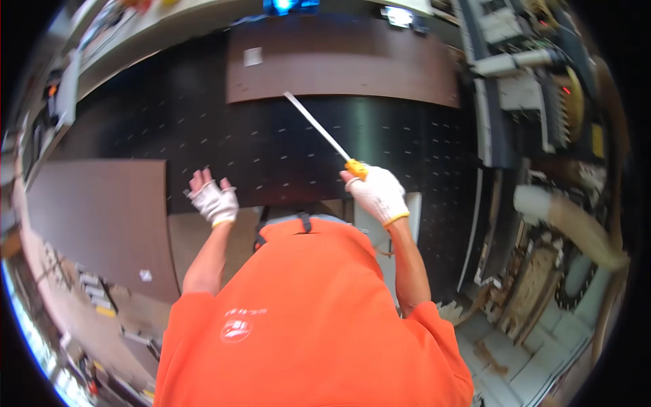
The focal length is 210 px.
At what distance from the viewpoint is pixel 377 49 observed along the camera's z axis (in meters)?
0.515

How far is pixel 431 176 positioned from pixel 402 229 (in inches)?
16.21

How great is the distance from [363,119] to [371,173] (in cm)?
27.8

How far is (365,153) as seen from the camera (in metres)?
0.620

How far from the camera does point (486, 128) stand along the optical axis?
0.448 m

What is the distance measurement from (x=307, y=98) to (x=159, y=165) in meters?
0.509

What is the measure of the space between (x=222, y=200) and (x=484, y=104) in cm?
84.7

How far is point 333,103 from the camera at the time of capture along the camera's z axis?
1.873ft

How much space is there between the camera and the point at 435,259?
2.455 ft

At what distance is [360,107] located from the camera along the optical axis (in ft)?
1.899

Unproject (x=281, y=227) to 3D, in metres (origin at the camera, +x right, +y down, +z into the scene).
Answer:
(-0.097, 0.064, 0.556)

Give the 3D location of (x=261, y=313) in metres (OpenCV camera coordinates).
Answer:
(-0.074, 0.147, 0.245)

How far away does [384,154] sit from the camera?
628mm

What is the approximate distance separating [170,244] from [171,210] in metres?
0.119

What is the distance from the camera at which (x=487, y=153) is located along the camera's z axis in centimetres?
46.1

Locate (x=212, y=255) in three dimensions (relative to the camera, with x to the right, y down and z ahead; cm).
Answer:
(-24.6, 12.2, 43.4)

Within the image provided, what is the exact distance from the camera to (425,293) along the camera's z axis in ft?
1.236
